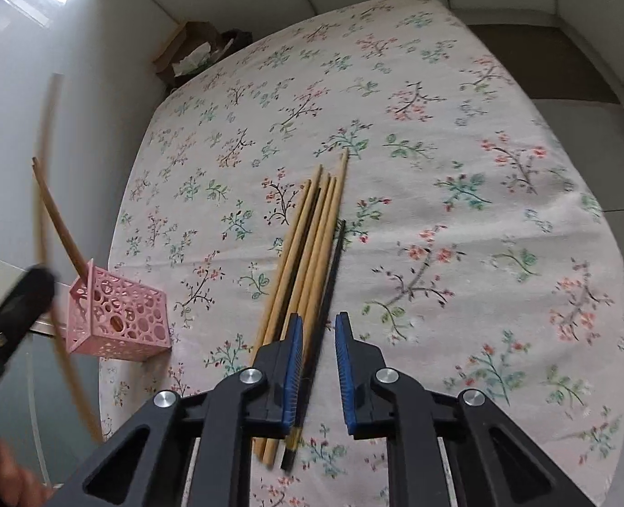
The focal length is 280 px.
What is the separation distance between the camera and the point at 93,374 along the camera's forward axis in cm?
32.7

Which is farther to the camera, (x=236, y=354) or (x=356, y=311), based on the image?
(x=236, y=354)

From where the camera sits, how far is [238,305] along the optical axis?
0.766 ft

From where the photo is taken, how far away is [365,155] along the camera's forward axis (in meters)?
0.222

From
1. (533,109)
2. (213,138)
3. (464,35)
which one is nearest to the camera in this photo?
(533,109)

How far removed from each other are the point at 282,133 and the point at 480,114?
7.62 inches

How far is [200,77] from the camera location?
16.97 inches

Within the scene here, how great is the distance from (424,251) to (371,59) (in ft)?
0.752

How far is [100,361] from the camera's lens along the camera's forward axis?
310 mm

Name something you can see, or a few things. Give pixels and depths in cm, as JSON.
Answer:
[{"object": "floral cloth", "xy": [461, 181], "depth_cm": 18.0}]

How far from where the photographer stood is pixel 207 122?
13.85 inches

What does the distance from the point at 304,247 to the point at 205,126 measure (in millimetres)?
265

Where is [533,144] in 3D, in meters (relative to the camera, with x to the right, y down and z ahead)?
(0.171, -0.086, 0.156)

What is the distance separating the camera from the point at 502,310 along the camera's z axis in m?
0.142

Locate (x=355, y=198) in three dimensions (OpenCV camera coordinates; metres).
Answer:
(0.034, -0.043, 0.215)

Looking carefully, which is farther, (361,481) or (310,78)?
(310,78)

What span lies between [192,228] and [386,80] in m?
0.258

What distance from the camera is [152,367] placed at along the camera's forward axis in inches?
10.22
